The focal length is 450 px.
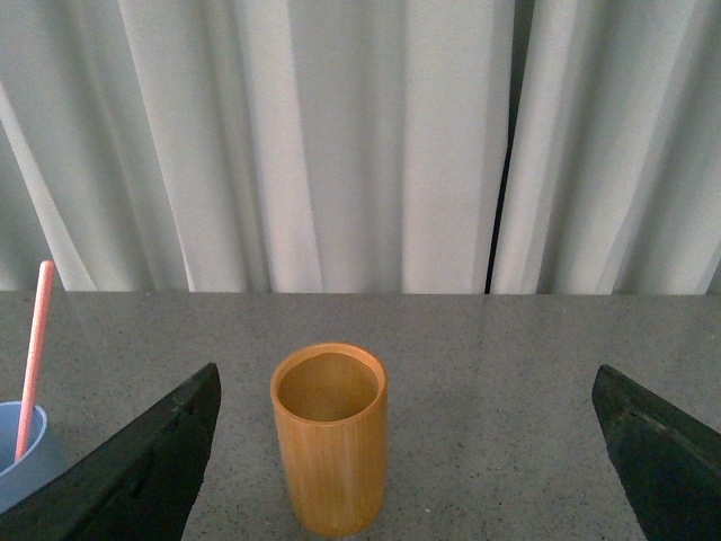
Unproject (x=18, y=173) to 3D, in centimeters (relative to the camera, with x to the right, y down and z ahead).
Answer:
(-45.7, -13.8, 59.2)

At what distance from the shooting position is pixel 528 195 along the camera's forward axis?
1.870ft

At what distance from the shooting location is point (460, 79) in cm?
49.4

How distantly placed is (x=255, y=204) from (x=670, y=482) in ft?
1.964

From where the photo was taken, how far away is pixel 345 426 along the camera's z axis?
27.9 centimetres

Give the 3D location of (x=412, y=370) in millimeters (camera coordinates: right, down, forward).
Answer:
(58, 105, 504)

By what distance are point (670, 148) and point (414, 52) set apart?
0.355 meters

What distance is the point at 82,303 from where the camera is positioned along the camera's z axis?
2.071 ft

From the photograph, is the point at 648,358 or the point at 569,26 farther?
the point at 648,358

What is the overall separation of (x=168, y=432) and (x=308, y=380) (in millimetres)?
265

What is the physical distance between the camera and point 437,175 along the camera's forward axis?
1.822ft

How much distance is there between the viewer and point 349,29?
1.595ft

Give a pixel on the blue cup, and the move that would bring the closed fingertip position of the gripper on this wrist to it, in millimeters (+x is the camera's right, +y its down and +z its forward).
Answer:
[25,478], offset (-229, 111, 192)

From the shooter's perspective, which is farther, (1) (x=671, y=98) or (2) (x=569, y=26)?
(1) (x=671, y=98)

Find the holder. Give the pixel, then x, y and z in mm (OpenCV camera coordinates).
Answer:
(329, 438), at (-20, 102, 281)

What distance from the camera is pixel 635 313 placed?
1.944 feet

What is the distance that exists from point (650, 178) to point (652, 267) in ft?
0.498

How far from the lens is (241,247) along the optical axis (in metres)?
0.644

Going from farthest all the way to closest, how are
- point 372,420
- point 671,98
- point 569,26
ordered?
point 671,98 > point 569,26 > point 372,420
